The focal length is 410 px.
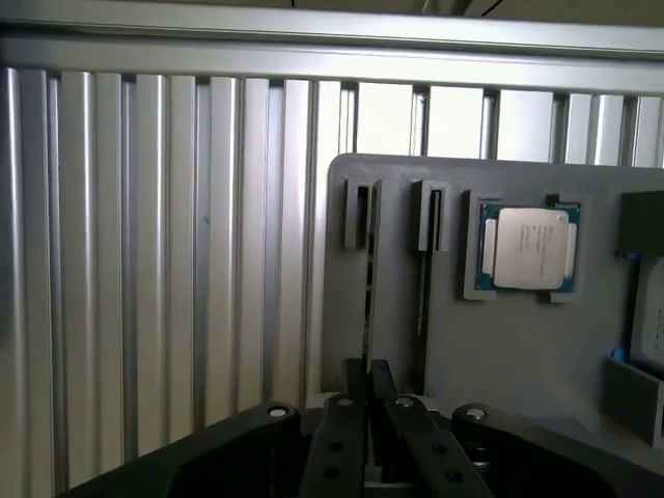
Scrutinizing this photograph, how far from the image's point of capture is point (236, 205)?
229mm

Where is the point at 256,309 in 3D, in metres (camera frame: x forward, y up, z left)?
(0.231, -0.032, 0.042)

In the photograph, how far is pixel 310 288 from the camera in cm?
23.0

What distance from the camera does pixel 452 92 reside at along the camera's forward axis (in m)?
0.225

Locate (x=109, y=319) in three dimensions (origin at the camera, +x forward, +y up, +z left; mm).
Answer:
(230, -37, 126)

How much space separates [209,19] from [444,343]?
21.8 centimetres

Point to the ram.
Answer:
[368, 301]

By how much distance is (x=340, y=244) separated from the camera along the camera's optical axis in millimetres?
222

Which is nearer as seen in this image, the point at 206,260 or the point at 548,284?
the point at 548,284

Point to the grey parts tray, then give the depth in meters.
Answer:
[519,354], 0.227 meters

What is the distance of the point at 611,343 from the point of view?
0.228 m

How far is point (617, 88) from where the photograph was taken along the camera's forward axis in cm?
22.6

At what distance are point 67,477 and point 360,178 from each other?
0.792ft

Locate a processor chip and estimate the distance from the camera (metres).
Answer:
[526,250], 0.208 metres

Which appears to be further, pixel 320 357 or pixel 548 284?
pixel 320 357

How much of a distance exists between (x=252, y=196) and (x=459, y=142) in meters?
0.119

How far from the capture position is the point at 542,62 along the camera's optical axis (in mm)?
226

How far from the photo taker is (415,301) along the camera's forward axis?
22.3 cm

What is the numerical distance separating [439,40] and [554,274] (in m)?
0.139
